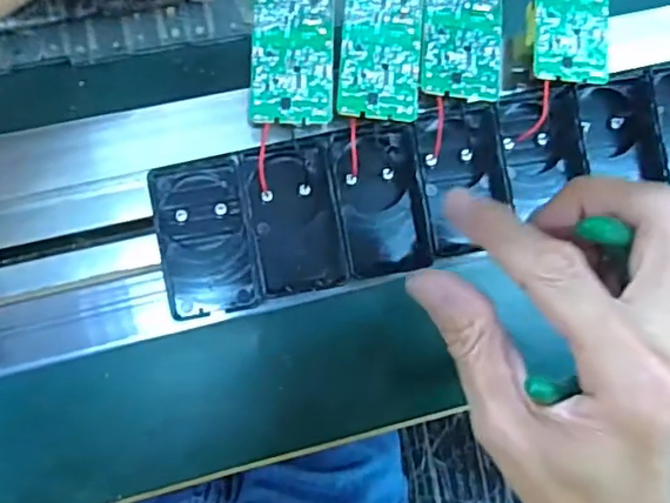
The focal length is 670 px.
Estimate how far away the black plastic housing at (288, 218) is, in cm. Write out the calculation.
Endpoints: (278, 143), (308, 291)
True size ≈ 7.4 cm
Size in pixels = √((308 − 278)² + (291 − 143)²) = 151 px
Distance = focal length × true size ÷ size in pixels = 670 × 7.4 ÷ 151 = 32.8 cm
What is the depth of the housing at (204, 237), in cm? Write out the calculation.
Endpoints: (191, 162), (218, 311)
True size ≈ 7.3 cm
Size in pixels = √((218 − 191)² + (311 − 162)²) = 151 px
Distance = focal length × true size ÷ size in pixels = 670 × 7.3 ÷ 151 = 32.4 cm
